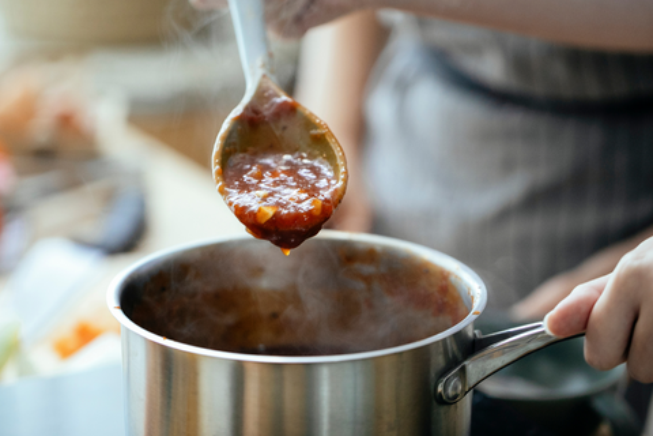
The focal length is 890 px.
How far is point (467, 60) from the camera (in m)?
0.798
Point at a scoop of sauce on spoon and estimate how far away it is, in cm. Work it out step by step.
Pixel: (279, 168)
Opposite edges: (260, 78), (301, 243)
Size in pixels = sqrt((301 - 260)^2 + (243 - 78)^2) = 170 px
Physical size: about 10.1 cm
Depth = focal length * physical size / size in pixels = 890 * 10.1 / 170 = 52.9 cm
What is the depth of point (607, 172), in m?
0.767
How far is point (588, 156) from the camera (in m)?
0.763
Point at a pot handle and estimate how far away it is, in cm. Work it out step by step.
Pixel: (491, 359)
Opposite edges: (436, 393), (581, 334)
Size in pixels = sqrt((581 - 436)^2 + (393 - 334)^2) = 157 px
Physical size: about 7.4 cm
Depth = focal length * physical size / size in pixels = 890 * 7.4 / 157 = 41.9 cm
